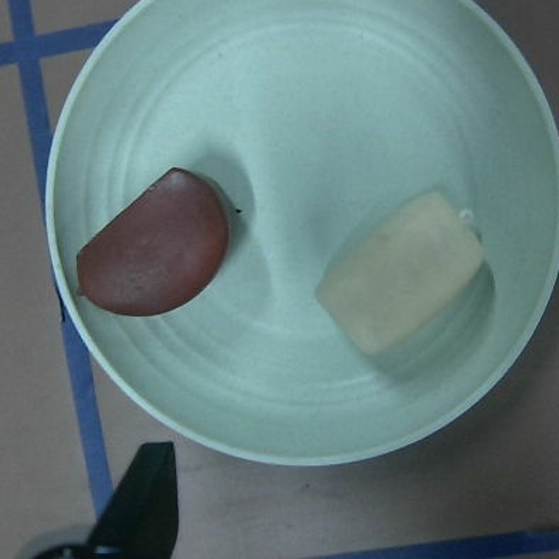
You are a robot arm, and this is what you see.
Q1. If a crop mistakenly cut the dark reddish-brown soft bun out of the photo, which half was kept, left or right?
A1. Right.

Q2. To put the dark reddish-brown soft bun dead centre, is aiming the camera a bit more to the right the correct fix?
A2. No.

